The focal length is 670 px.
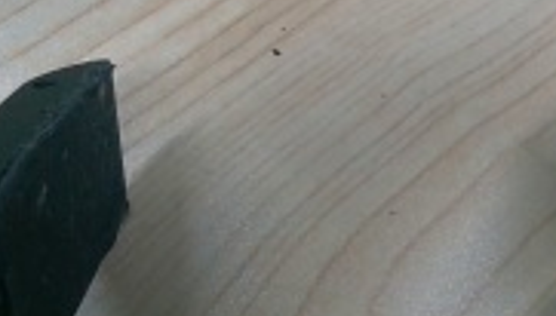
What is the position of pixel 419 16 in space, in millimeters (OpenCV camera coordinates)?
(25, -25, 116)

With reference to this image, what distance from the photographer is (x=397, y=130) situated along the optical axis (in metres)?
0.108

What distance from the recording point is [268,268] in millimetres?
101

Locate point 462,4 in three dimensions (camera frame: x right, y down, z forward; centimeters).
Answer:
(3.3, -2.8, 11.7)

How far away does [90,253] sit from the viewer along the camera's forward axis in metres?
0.085

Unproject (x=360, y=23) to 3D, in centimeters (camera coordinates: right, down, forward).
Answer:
(1.5, -2.4, 11.6)

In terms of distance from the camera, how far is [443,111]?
10.9 cm

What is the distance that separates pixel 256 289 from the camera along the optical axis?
10.0 cm

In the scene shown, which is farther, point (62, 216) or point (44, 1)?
point (44, 1)

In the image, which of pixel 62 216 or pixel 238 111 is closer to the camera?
pixel 62 216

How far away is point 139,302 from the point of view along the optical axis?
100mm

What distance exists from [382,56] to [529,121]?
0.027 metres

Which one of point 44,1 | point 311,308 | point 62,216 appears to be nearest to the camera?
point 62,216

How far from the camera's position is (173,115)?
0.111 metres

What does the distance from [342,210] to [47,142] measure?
0.154 ft

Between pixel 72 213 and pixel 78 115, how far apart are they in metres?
0.012

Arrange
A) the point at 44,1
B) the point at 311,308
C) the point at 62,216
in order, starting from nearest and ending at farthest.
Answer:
the point at 62,216
the point at 311,308
the point at 44,1

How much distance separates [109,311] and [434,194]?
5.2 cm

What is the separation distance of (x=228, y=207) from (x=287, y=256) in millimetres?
12

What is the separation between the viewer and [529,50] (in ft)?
0.371

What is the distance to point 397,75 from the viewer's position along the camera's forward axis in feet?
0.368

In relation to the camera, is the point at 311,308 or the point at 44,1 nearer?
the point at 311,308

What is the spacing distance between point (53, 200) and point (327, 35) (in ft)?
0.192
